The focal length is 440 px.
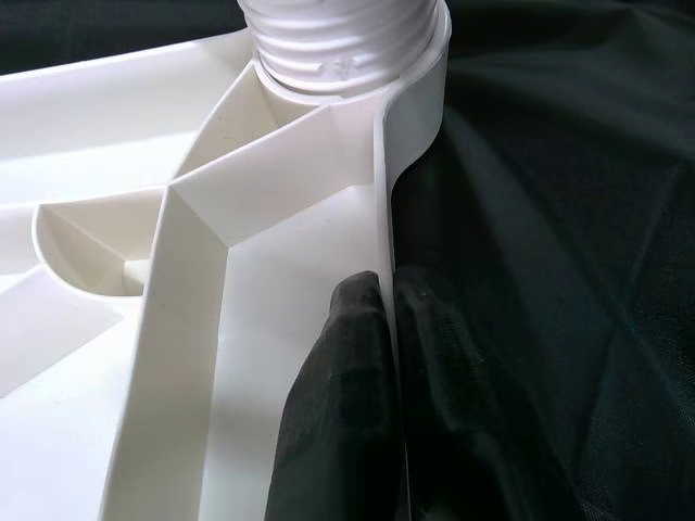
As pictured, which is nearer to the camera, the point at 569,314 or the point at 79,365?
the point at 569,314

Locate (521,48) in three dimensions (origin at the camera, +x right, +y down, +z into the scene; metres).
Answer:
(0.061, -0.077, 0.157)

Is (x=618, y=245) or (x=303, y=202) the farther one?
(x=303, y=202)

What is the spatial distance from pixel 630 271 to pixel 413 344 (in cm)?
7.8

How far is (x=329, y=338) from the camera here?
6.9cm

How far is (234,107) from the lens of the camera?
0.15 metres

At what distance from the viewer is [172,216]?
0.437 feet

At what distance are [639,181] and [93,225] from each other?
174 millimetres

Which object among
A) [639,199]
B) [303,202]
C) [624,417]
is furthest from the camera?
[303,202]

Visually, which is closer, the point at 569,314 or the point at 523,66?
the point at 569,314

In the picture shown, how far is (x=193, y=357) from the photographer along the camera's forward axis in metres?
0.13

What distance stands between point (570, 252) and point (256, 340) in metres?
0.09

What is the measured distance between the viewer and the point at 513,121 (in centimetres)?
14.3

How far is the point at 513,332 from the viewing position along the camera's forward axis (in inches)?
4.35

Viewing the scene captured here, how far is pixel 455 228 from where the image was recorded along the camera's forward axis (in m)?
0.13

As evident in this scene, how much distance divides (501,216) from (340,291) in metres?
0.06

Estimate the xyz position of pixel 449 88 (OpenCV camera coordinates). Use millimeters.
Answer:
(34, -61, 154)

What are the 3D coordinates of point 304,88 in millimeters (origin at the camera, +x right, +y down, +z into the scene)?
(-15, -51, 130)

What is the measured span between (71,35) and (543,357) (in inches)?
10.26

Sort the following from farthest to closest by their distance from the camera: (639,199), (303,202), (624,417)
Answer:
1. (303,202)
2. (639,199)
3. (624,417)

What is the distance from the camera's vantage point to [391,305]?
0.269 ft

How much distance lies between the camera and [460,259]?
0.407ft

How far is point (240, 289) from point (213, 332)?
0.02 metres
